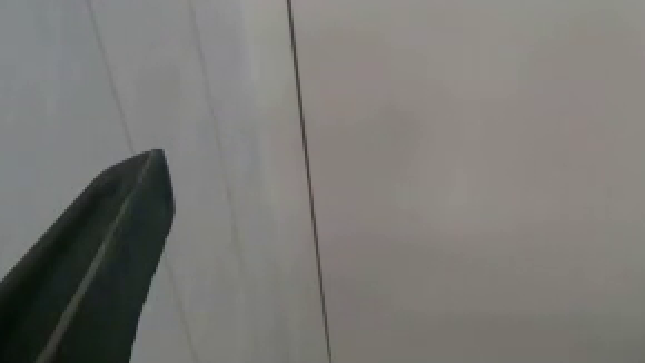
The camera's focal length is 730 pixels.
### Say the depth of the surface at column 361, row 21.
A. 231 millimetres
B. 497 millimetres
B. 497 millimetres

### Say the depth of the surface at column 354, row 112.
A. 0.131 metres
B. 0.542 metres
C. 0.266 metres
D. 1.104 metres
B. 0.542 metres

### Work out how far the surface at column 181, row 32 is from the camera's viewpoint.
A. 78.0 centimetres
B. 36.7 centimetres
B. 36.7 centimetres

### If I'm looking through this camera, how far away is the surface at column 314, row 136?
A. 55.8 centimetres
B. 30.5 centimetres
A. 55.8 centimetres

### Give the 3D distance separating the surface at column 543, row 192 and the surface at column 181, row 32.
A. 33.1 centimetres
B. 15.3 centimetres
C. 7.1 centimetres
A. 33.1 centimetres

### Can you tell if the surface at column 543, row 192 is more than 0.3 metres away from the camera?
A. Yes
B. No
A. Yes

